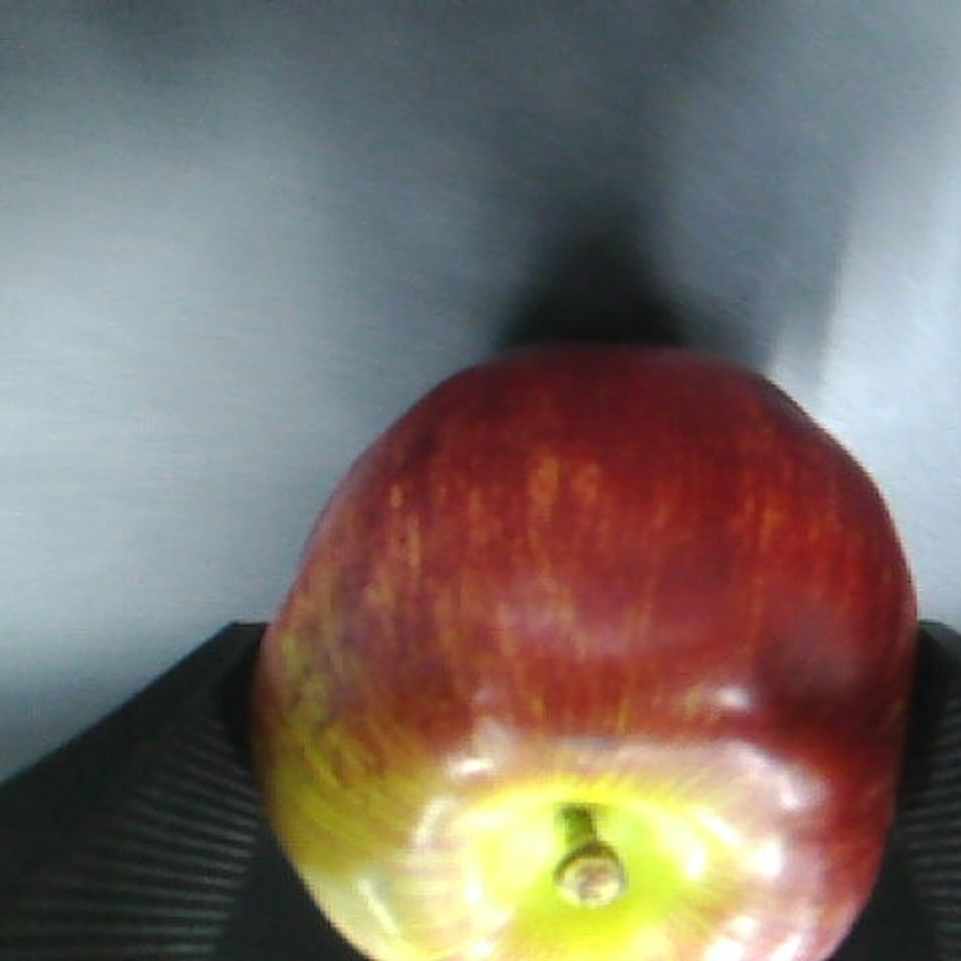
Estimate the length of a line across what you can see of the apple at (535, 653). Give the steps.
True size: about 6.8 cm
Endpoints: (261, 653), (913, 653)
Size in the image = 913 - 261 = 652 px
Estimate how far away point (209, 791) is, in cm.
10.1
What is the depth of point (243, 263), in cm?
16.0
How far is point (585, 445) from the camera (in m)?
0.100
